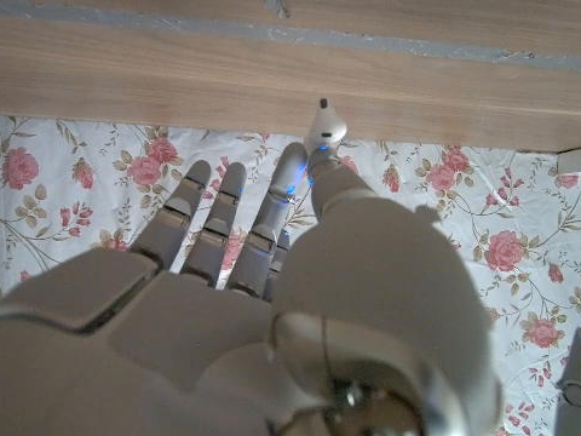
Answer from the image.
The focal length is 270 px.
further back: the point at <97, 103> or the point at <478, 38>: The point at <97, 103>.
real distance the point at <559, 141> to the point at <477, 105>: 0.298 m.
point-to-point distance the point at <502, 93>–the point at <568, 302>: 0.517 m.
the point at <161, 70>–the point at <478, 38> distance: 0.311 m.
